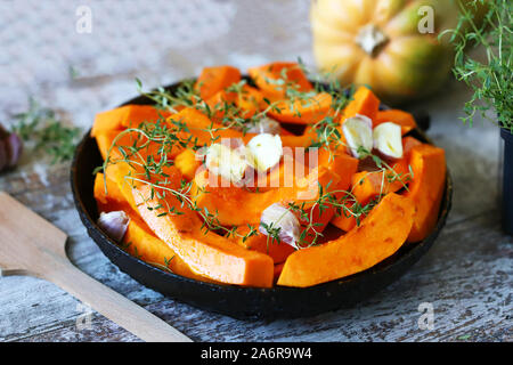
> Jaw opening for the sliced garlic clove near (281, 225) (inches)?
0.7
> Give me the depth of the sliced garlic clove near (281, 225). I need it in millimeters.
557
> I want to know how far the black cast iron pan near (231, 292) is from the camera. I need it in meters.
0.541
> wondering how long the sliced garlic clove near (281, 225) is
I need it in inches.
1.1
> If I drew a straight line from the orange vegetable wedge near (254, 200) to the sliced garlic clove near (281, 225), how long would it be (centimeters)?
3.3
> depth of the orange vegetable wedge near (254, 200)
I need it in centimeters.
58.2
